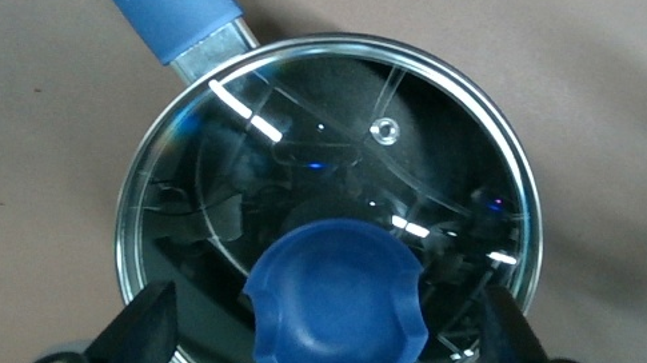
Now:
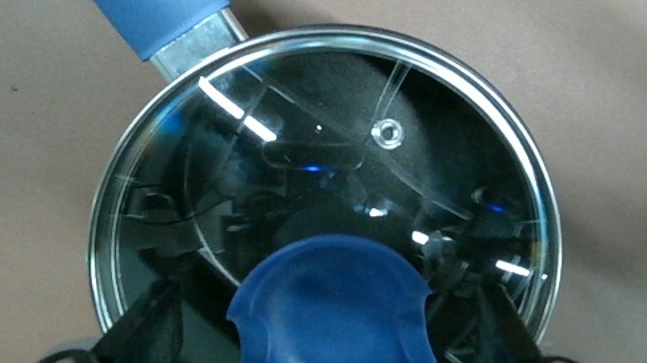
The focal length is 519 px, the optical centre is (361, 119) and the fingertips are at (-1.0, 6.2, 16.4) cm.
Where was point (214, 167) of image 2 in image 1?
[224, 163]
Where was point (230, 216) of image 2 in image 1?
[245, 204]
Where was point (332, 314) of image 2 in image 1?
[335, 290]
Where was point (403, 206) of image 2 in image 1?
[399, 199]
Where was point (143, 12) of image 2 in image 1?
[165, 22]
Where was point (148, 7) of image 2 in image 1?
[170, 17]
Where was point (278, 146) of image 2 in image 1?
[285, 146]
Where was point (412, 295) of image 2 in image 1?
[407, 272]
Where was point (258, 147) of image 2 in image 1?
[266, 145]
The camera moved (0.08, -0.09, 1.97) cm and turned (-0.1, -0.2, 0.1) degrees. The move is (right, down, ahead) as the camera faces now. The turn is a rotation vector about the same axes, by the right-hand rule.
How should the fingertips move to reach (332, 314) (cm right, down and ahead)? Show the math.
Match in image 1: (335, 290)
Lens distortion: small
Corrected for the turn = (335, 290) rotated by (0.1, 0.2, -0.1) degrees = (337, 289)
Parallax in y = 289 − 314 = -25 px
Pixels from centre = 289 − 119 = 170 px
Depth = (focal length × move down − pixels from centre × move ahead) / parallax = (519 × (-0.09) − 170 × 1.97) / (-25) = (-46.71 − 334.9) / (-25) = -381.61 / (-25) = 15.3 cm
Right of the camera = (x − centre x) × depth / focal length = (332 − 361) × 15.3 / 519 = -0.9 cm
Down from the camera = (y − centre y) × depth / focal length = (314 − 119) × 15.3 / 519 = 5.7 cm
Offset = (right, down, depth) − fingertips = (-0.9, 5.7, 15.3) − (-1.0, 6.2, 16.4) = (0.1, -0.5, -1.1) cm
Would closing now pinch that exact spot? yes
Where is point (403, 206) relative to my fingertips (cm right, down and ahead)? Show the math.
Match in image 1: (399, 199)
Lens distortion: small
Corrected for the turn = (399, 199) rotated by (0.1, 0.2, -0.1) degrees = (401, 198)
Parallax in y = 198 − 206 = -8 px, too small to triangulate
Depth ≈ 19.8 cm
Right of the camera = (x − centre x) × depth / focal length = (403 − 361) × 19.8 / 519 = 1.6 cm
Down from the camera = (y − centre y) × depth / focal length = (206 − 119) × 19.8 / 519 = 3.3 cm
Offset = (right, down, depth) − fingertips = (1.6, 3.3, 19.8) − (-1.0, 6.2, 16.4) = (2.6, -2.9, 3.4) cm
Would closing now pinch that exact spot? no
